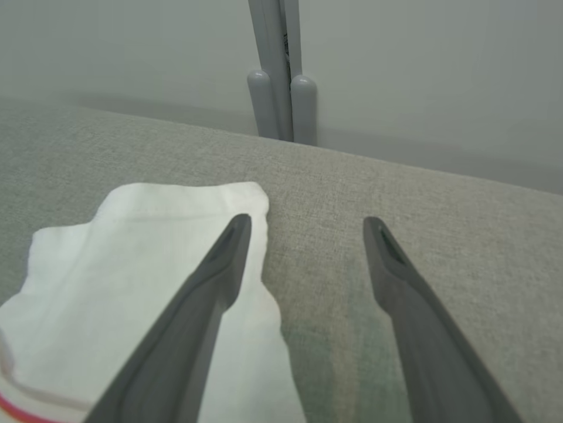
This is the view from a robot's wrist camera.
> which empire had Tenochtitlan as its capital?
the Aztec Empire
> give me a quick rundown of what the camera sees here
Two dark grey gripper fingers reach in over a grey, fabric-like surface, with a white cloth lying under the left one. A pale grey wall and grey uprights with rounded ends are behind. A bit of something with a red band shows at the bottom left corner.
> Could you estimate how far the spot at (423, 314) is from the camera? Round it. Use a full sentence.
The range from the camera to the spot at (423, 314) is 7 centimetres.
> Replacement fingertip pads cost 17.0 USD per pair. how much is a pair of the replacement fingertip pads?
A pair costs 17.0 USD.
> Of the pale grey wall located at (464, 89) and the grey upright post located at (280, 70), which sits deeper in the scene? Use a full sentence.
As for the pale grey wall located at (464, 89) and the grey upright post located at (280, 70), the farther away is the grey upright post.
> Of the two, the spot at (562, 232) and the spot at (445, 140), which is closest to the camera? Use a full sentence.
Of the spot at (562, 232) and the spot at (445, 140), the camera is closer to the spot at (562, 232).
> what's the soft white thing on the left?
a piece of white cloth
